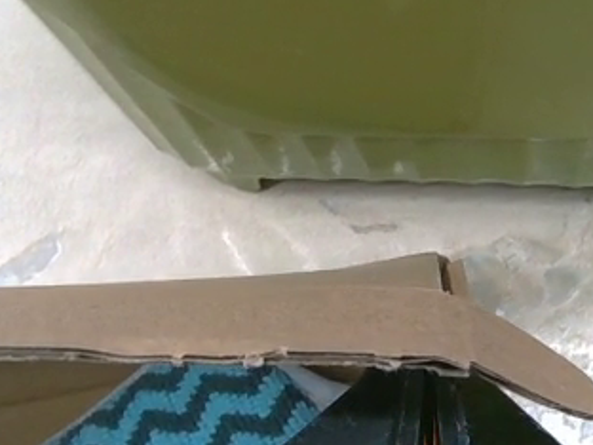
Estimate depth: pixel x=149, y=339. 10.7 centimeters
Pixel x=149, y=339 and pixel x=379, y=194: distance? 18.3 centimeters
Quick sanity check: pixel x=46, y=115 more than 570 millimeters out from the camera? No
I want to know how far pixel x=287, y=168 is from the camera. 25.1 centimeters
